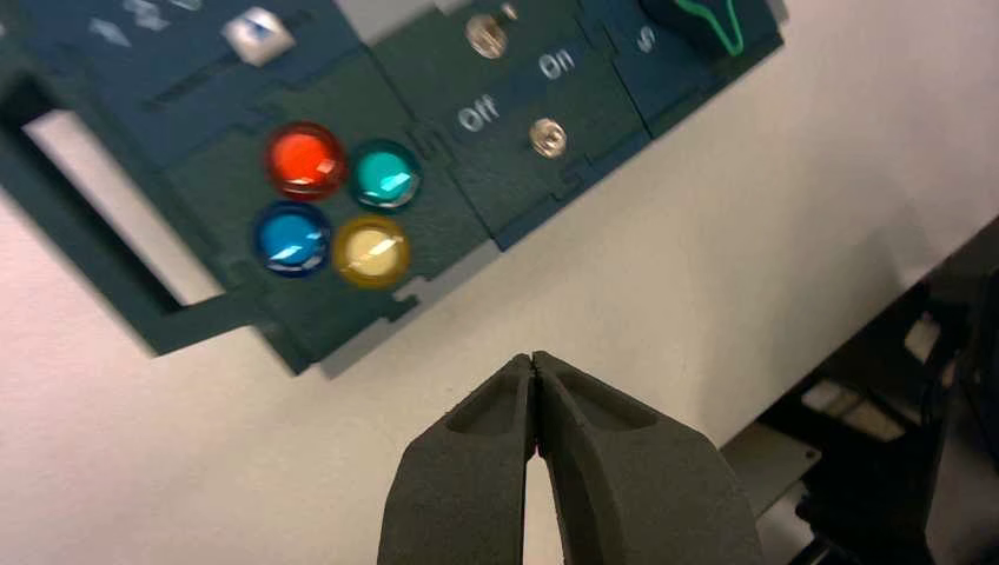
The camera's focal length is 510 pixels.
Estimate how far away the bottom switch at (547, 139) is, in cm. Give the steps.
Actual size ≈ 1.9 cm
Opposite edges: (547, 118), (547, 158)
Size in the image = 158 - 118 = 40 px
Distance from the camera = focal length · actual size / size in the image = 510 · 1.9 / 40 = 24.2 cm
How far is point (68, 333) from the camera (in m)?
0.27
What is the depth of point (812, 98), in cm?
39.5
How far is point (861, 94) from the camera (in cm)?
40.9
